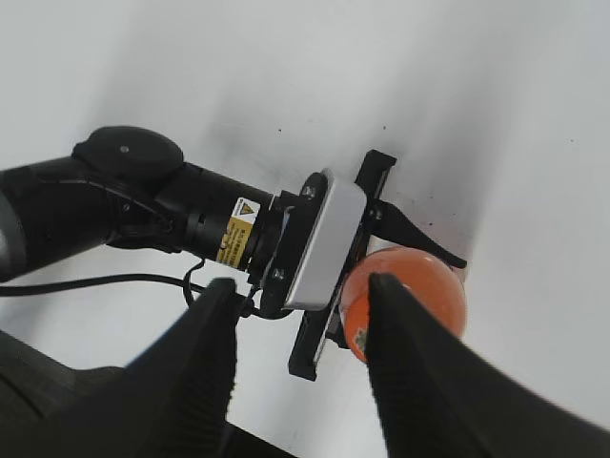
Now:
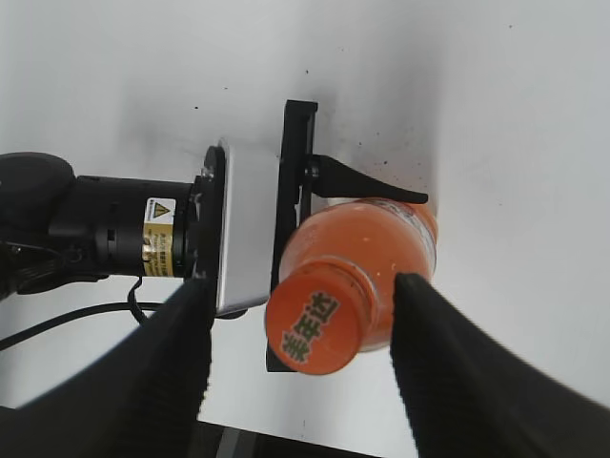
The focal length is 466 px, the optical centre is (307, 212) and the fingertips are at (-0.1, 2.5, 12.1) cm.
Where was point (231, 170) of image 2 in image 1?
[330, 196]
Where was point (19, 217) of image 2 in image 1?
[138, 181]
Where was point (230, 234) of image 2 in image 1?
[313, 246]
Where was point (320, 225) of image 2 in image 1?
[387, 260]
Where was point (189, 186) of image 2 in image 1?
[271, 197]
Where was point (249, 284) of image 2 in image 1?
[316, 290]
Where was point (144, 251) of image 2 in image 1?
[223, 239]
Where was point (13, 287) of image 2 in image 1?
[111, 238]
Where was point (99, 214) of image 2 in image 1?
[198, 198]
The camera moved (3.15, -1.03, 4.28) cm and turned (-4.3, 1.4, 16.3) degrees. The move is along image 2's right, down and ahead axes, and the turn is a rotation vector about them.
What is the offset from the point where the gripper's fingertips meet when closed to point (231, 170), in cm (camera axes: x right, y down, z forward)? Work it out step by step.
Match in image 1: (330, 196)
Lens distortion: small
Without the rotation = (330, 196) rotated by (4.3, -1.4, -16.3) degrees = (308, 157)
Disparity in x = 308 - 231 = 77 px
Pixels from centre = 308 - 307 = 1 px
Depth = (focal length · move right - pixels from centre · move ahead) / disparity = (466 · 3.15 - 1 · 4.28) / 77 = (1467.9 - 4.28) / 77 = 1463.62 / 77 = 19.0 cm
Right of the camera = (x - centre x) · depth / focal length = (231 - 307) · 19.0 / 466 = -3.1 cm
Down from the camera = (y - centre y) · depth / focal length = (170 - 212) · 19.0 / 466 = -1.7 cm
From the fingertips = (right, down, depth) - fingertips = (-3.1, -1.7, 19.0) - (-0.1, 2.5, 12.1) = (-3.0, -4.2, 6.9) cm
Between the fingers? no
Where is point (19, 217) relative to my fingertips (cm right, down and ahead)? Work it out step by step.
Match in image 1: (138, 181)
Lens distortion: small
Without the rotation = (138, 181) rotated by (4.3, -1.4, -16.3) degrees = (118, 197)
Disparity in x = 118 - 19 = 99 px
Pixels from centre = 118 - 307 = -189 px
Depth = (focal length · move right - pixels from centre · move ahead) / disparity = (466 · 3.15 - (-189) · 4.28) / 99 = (1467.9 - (-808.92)) / 99 = 2276.82 / 99 = 23.0 cm
Right of the camera ≈ -14.0 cm
Down from the camera ≈ 0.2 cm
From the fingertips = (right, down, depth) - fingertips = (-14.0, 0.2, 23.0) - (-0.1, 2.5, 12.1) = (-13.9, -2.3, 10.9) cm
Between the fingers? no
